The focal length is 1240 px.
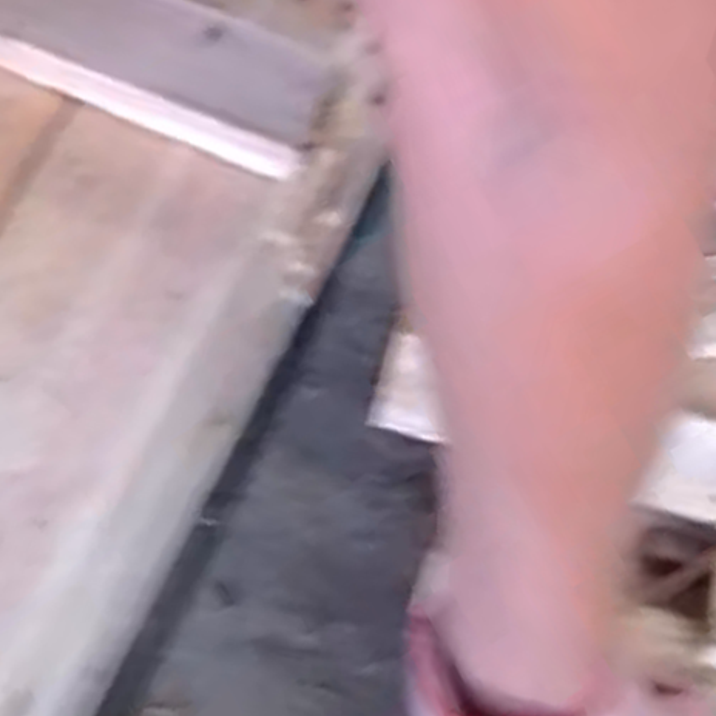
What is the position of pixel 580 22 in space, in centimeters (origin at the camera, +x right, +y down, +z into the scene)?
(3.9, -5.9, 21.1)

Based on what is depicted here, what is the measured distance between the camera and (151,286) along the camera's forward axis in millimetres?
447

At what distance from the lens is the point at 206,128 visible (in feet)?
1.446

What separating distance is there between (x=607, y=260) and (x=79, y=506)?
23.9 cm

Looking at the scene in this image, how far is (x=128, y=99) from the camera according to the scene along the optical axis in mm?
444

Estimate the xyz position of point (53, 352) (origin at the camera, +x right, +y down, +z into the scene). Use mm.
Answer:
(-103, -3, 441)

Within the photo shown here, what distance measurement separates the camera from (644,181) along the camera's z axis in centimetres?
22.9

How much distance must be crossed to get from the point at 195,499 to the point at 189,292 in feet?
0.665

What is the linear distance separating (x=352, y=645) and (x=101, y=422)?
350 millimetres

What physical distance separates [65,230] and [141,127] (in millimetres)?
46

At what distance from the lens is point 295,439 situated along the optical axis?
0.776 metres

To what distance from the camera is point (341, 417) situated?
2.553 feet

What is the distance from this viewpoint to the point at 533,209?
24.9 centimetres

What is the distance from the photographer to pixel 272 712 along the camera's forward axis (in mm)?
724

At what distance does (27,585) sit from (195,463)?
0.204 m

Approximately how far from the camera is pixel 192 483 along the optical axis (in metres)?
0.621

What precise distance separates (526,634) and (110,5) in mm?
261

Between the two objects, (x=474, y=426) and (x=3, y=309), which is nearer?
(x=474, y=426)

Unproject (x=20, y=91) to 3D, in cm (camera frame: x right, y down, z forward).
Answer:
(-12.5, -10.0, 47.1)
